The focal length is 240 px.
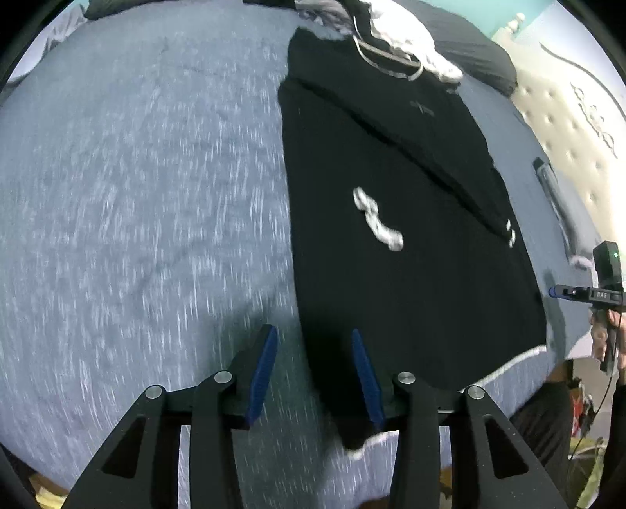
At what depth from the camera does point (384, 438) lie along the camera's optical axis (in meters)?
0.166

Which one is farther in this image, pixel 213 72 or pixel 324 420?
pixel 213 72

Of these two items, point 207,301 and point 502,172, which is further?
point 502,172

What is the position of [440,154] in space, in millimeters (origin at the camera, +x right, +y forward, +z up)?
(191, 298, 168)

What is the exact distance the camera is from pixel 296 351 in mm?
169

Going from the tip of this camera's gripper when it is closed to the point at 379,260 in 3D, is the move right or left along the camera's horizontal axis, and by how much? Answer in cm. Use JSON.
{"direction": "right", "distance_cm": 5.8}

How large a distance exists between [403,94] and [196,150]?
1.176 ft

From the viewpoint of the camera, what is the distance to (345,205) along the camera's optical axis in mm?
212

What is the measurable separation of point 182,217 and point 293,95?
0.613ft

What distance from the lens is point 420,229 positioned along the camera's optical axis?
0.241 meters

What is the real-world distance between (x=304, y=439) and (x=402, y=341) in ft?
0.380

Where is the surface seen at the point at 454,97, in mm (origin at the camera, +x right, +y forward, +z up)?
(317, 371, 378)

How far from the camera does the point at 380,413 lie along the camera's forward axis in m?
0.068

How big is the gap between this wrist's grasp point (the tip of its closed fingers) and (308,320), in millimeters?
49

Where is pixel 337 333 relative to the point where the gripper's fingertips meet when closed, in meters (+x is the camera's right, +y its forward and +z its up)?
(0.018, 0.046, -0.017)

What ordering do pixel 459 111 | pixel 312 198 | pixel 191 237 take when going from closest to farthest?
pixel 191 237, pixel 312 198, pixel 459 111

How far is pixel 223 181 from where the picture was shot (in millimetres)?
196

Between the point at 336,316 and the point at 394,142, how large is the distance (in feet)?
0.757

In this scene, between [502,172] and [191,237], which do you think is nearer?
[191,237]

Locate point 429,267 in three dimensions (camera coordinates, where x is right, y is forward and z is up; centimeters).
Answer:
(12.0, 23.0, -0.2)

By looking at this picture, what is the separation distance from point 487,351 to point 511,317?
9.0cm

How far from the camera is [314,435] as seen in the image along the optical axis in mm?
151

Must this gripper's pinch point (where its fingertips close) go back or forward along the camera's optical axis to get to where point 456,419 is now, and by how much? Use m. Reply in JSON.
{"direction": "back", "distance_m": 0.067}

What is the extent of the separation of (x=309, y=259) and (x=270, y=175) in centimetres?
9.0

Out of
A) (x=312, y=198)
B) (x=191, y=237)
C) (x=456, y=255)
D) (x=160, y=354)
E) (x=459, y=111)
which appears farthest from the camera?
(x=459, y=111)

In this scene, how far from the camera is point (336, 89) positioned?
0.262 m

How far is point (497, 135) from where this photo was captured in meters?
0.463
